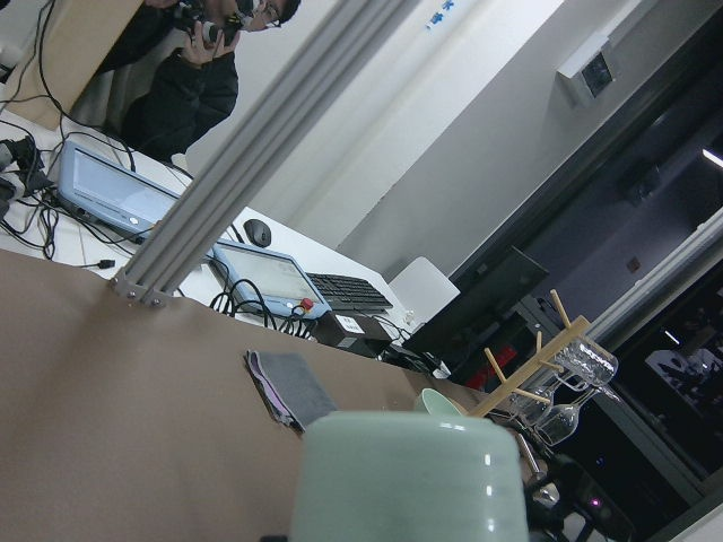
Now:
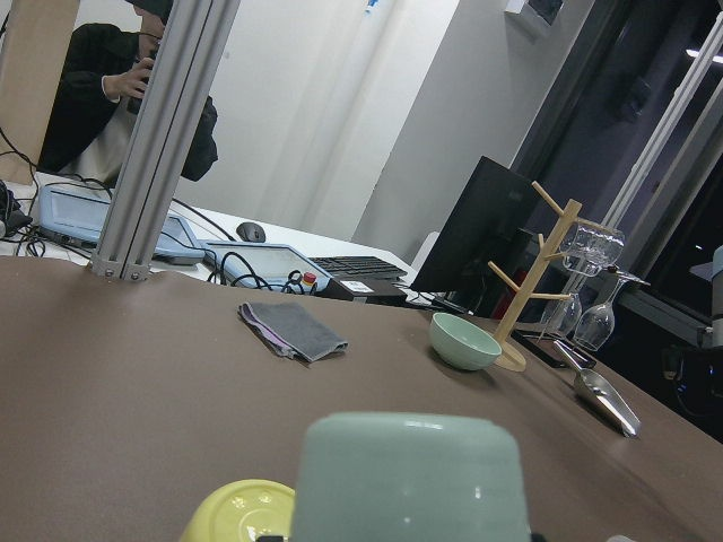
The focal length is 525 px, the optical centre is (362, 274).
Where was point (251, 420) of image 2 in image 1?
[244, 507]
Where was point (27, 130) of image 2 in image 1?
[67, 78]
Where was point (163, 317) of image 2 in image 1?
[175, 359]
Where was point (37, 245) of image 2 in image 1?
[51, 213]
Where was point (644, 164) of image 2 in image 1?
[648, 283]
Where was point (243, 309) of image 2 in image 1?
[250, 358]
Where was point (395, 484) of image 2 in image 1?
moved
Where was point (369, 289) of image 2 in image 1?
[360, 329]
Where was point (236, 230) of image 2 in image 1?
[244, 226]
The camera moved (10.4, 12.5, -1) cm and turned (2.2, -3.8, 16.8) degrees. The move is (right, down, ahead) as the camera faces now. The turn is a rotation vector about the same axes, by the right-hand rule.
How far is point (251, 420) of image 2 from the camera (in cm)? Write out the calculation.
Same point in image 1: (244, 507)
Lens distortion: small
Corrected for the turn = (244, 507) rotated by (-2.2, 3.8, -16.8) degrees = (353, 549)
Parallax in y = 549 - 420 = 129 px
Pixels from centre = 549 - 274 = 275 px
Depth = (focal length · move down - pixels from centre · move ahead) / parallax = (525 · 12.5 - 275 · (-1)) / 129 = (6562.5 - (-275)) / 129 = 6837.5 / 129 = 53.0 cm
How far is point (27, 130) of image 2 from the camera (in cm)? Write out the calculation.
Same point in image 1: (67, 78)
Lens distortion: small
Corrected for the turn = (67, 78) rotated by (-2.2, 3.8, -16.8) degrees = (75, 191)
Parallax in y = 191 - 130 = 61 px
Pixels from centre = 191 - 274 = -83 px
Depth = (focal length · move down - pixels from centre · move ahead) / parallax = (525 · 12.5 - (-83) · (-1)) / 61 = (6562.5 - 83) / 61 = 6479.5 / 61 = 106.2 cm
